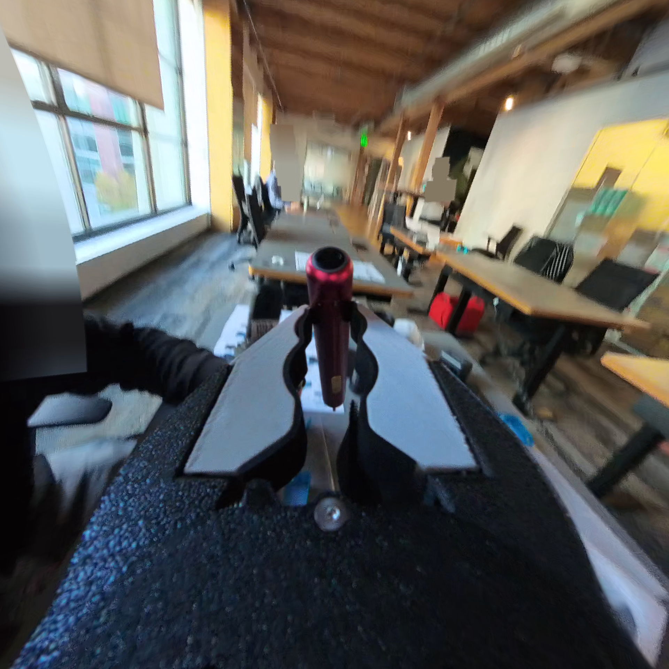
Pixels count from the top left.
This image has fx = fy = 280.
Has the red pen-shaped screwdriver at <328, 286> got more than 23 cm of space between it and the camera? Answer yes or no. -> no
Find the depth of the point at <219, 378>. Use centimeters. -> about 8.8 cm
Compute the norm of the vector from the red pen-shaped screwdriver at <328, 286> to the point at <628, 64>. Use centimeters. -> about 629.8 cm
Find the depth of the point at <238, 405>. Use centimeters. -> about 7.8 cm
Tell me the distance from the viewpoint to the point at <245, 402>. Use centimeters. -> about 7.9 cm
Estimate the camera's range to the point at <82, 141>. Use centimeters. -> about 227.6 cm
